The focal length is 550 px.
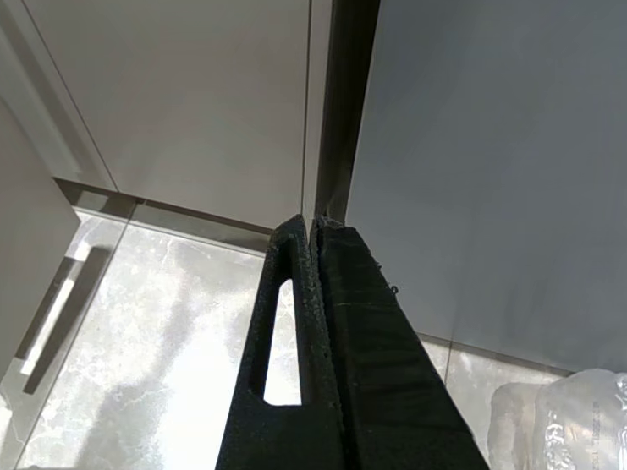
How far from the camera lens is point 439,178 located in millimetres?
536

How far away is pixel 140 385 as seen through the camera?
0.851 metres

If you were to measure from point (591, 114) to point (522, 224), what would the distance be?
6.46 inches

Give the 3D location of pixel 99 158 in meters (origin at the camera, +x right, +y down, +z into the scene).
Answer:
(-0.330, -0.118, 0.814)

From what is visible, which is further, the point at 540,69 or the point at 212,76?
the point at 212,76

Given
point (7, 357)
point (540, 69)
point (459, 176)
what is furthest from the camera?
point (7, 357)

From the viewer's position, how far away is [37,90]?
27.49 inches

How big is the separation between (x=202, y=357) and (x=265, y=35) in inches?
21.33

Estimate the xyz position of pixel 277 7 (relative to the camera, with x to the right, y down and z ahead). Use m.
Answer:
(-0.035, -0.211, 0.506)

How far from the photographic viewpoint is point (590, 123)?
42.9 cm

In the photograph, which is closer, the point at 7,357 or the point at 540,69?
the point at 540,69

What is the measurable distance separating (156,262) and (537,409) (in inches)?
26.80

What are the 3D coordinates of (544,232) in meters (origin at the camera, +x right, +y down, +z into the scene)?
(0.232, -0.003, 0.567)

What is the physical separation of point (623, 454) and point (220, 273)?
658mm

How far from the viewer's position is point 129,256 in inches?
37.13

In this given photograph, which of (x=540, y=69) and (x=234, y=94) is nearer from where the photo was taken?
(x=540, y=69)

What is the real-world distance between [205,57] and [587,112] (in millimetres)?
371

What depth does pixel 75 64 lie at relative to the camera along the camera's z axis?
0.637m

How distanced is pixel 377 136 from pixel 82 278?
643 millimetres

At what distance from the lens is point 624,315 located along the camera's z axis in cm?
67.1

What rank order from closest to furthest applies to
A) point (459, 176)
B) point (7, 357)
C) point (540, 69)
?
point (540, 69) < point (459, 176) < point (7, 357)

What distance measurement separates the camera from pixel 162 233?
966 millimetres

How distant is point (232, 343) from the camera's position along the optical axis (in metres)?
0.894
